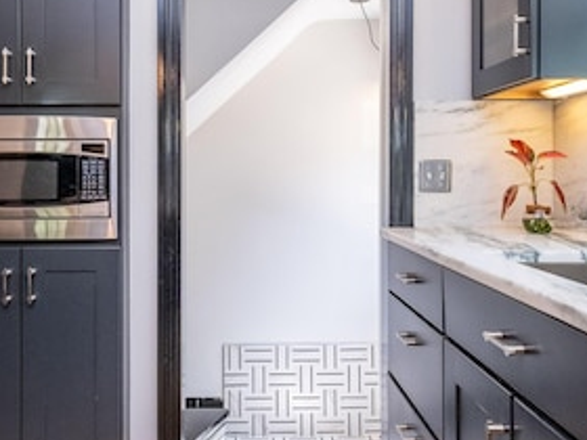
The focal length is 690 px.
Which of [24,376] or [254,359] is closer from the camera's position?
[24,376]

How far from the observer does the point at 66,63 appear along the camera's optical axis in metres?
2.27

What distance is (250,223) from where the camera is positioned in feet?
16.0

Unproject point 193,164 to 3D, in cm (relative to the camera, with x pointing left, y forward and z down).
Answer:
(71, 485, -40)

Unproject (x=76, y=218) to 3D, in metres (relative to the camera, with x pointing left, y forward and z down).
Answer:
(0.74, 2.30, -0.01)

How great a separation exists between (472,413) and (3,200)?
1615 millimetres

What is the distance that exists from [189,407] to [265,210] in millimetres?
1447

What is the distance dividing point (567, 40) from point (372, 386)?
11.3 feet

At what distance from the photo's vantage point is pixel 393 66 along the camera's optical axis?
2.53 metres

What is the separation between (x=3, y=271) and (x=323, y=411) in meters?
3.09

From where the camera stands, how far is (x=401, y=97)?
8.31 ft

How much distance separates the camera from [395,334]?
2401 millimetres

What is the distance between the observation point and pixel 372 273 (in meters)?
4.97

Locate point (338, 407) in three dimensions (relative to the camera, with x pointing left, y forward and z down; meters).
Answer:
(-0.30, 4.90, 1.28)

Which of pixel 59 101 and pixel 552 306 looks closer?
pixel 552 306

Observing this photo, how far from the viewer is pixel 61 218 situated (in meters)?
2.29

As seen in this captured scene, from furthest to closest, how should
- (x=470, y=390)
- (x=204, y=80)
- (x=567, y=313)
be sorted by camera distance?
(x=204, y=80) → (x=470, y=390) → (x=567, y=313)

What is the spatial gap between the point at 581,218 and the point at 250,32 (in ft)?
6.99

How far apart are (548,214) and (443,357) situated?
3.10 feet

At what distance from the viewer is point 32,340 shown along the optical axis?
231 cm

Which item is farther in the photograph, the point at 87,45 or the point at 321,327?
the point at 321,327

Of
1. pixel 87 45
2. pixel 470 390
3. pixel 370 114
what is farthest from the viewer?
pixel 370 114

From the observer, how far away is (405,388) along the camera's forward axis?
2.24m
